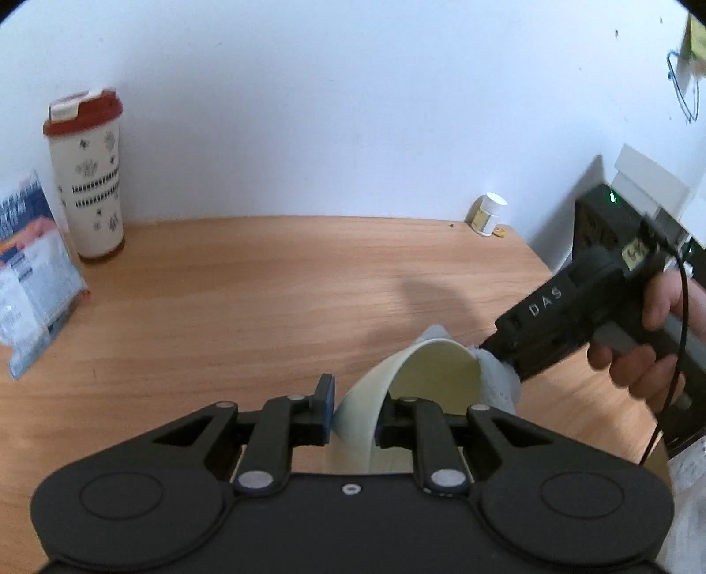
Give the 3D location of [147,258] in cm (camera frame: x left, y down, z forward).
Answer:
(22.8, -5.0, 30.5)

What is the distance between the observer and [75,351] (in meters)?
0.21

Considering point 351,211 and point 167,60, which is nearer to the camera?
point 167,60

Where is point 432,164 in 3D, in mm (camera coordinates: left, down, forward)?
(-112, -200, 426)

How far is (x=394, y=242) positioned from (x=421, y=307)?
11.7 centimetres

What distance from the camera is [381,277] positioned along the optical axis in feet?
1.23

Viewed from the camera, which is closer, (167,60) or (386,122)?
(167,60)

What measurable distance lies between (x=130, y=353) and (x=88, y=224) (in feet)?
0.49

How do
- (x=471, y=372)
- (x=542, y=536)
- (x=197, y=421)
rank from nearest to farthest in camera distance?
1. (x=542, y=536)
2. (x=197, y=421)
3. (x=471, y=372)

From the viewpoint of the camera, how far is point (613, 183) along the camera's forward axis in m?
0.47

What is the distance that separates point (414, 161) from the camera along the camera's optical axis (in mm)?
415

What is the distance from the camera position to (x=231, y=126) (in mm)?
303

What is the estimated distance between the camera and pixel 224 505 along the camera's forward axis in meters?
0.05

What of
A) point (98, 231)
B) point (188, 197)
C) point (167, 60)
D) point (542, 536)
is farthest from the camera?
point (188, 197)

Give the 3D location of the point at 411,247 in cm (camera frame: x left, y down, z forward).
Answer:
(-7.8, -7.7, 43.2)

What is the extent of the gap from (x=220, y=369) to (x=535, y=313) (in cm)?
22.9

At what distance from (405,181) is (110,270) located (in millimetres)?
396

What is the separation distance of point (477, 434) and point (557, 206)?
0.69 m

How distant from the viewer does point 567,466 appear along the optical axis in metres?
0.06

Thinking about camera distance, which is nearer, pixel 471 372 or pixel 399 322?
pixel 471 372

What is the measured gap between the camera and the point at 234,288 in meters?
0.31

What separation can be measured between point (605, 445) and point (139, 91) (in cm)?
64.2

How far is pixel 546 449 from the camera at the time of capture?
0.208ft
